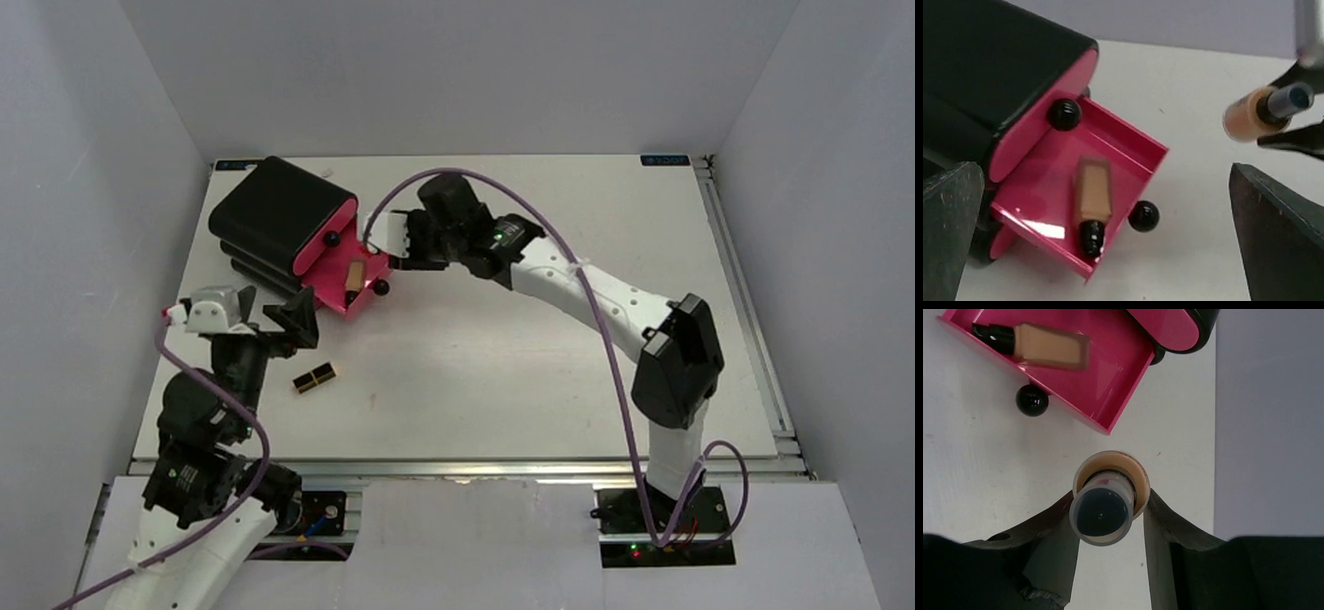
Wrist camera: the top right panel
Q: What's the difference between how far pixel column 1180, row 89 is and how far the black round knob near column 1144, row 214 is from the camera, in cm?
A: about 28.6 cm
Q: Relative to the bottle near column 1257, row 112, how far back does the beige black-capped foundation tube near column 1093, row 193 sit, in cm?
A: about 8.9 cm
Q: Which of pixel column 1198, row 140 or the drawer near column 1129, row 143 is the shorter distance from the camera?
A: the drawer near column 1129, row 143
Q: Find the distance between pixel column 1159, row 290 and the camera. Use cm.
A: about 47.5 cm
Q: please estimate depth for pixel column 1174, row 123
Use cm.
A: about 65.5 cm
